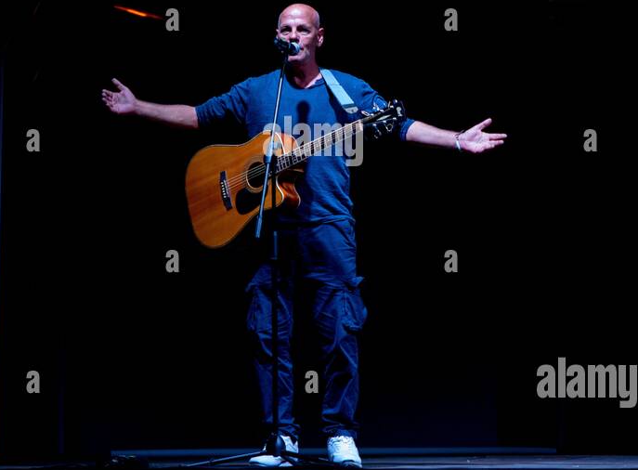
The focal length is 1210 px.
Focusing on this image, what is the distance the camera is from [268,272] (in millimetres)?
4712

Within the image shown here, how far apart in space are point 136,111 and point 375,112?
3.46ft

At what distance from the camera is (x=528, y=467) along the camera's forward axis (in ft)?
14.5

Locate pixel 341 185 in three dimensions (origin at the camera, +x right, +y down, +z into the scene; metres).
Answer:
(0.09, -0.20, 4.79)

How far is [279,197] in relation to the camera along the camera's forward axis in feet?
15.0

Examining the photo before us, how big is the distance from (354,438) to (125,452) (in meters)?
1.53

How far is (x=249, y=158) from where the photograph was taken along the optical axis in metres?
4.73

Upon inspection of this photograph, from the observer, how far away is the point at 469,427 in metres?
5.99

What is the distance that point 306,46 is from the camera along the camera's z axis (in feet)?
15.5

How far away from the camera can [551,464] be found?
4.65 metres

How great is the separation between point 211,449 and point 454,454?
1215 millimetres

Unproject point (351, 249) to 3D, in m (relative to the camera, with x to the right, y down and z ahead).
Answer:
(0.13, 0.06, 4.78)

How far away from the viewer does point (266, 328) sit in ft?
15.5

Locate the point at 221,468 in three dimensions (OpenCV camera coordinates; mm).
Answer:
(-346, 827, 4322)

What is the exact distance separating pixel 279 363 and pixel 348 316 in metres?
0.33

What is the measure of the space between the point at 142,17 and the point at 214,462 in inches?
92.1

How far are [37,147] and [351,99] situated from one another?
5.33 feet

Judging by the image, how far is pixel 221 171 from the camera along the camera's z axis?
4863mm
